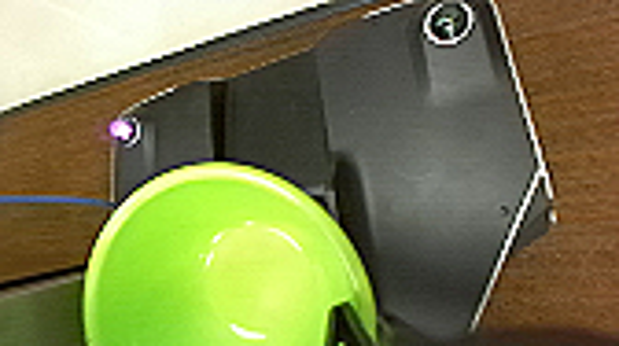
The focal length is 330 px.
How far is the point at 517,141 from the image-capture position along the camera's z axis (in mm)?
358

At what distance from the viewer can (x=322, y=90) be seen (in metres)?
0.46

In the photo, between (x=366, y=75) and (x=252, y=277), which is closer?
(x=252, y=277)

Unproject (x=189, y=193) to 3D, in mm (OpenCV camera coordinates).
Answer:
(-56, 10, 158)

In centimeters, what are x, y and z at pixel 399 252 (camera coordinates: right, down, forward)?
(10.4, 9.1, 38.1)

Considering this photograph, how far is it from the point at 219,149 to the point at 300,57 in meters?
0.20

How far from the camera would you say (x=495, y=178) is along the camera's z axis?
36.0 cm

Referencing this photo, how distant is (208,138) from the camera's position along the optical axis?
52.9cm

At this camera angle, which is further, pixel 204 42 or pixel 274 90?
pixel 204 42

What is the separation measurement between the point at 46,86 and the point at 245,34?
2.277ft

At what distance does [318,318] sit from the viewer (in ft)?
0.53

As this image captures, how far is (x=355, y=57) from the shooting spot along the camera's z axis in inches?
17.61

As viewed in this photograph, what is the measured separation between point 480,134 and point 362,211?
0.524 feet

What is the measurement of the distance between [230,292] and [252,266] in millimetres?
18

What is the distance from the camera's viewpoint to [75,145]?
938 millimetres

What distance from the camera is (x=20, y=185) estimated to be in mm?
1017

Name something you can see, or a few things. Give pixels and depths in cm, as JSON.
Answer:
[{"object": "green bowl", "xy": [226, 263], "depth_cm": 17.6}]

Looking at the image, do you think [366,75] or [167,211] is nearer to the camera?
[167,211]
